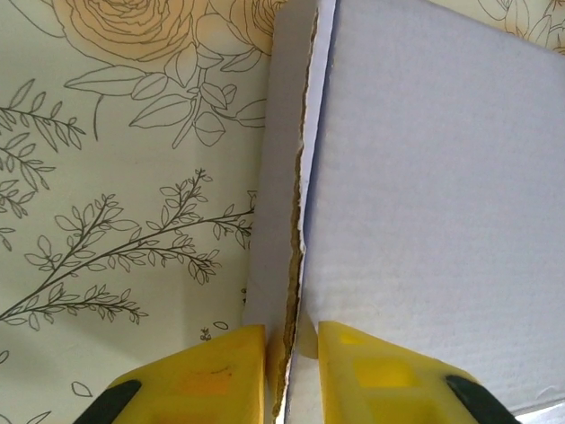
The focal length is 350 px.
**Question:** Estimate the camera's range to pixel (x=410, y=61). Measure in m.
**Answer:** 0.113 m

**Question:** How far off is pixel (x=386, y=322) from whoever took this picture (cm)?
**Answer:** 11.8 cm

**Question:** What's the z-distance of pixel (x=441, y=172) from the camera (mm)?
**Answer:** 122 mm

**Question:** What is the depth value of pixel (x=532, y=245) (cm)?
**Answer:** 15.5 cm

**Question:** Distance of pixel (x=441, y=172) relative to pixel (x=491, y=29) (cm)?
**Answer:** 6.5 cm

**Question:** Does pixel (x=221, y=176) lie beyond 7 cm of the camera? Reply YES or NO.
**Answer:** YES

